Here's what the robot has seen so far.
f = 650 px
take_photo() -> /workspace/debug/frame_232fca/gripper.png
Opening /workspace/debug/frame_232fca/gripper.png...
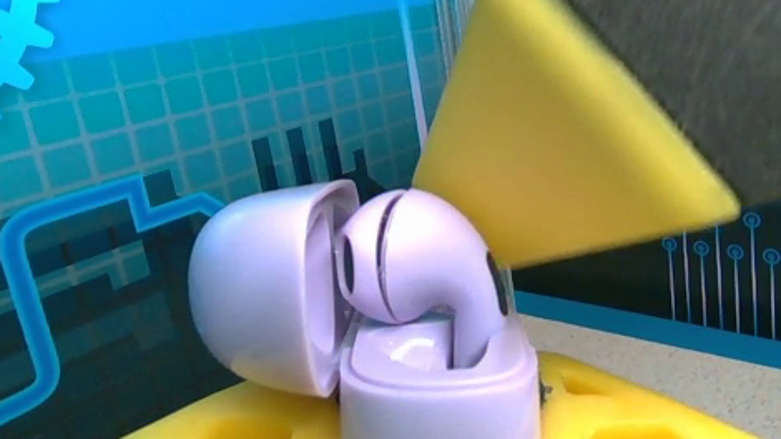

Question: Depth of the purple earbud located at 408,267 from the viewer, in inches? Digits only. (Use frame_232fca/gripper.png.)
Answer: 2.6

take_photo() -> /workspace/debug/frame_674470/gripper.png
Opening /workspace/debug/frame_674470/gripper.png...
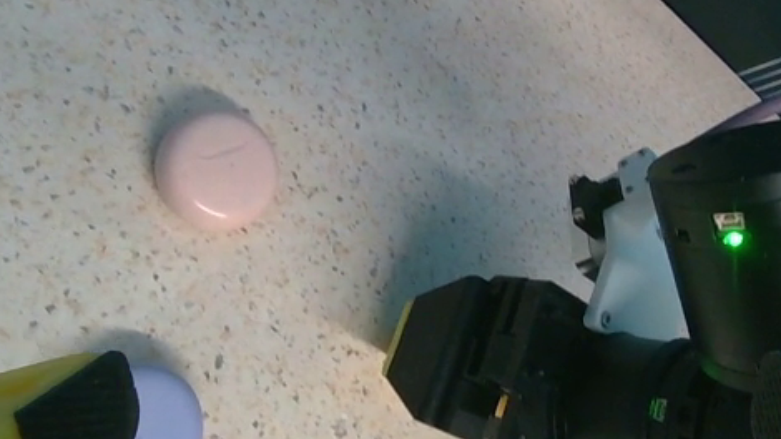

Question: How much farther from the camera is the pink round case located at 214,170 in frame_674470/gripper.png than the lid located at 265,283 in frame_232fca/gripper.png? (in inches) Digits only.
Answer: 7.5

